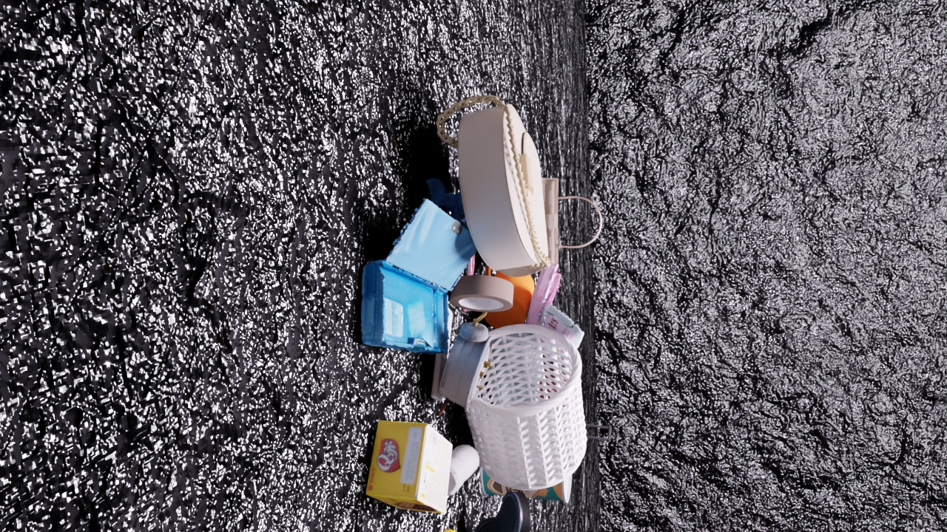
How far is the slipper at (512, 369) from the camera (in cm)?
123.3
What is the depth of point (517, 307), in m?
1.17
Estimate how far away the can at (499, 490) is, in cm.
119.7
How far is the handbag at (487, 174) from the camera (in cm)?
91.1
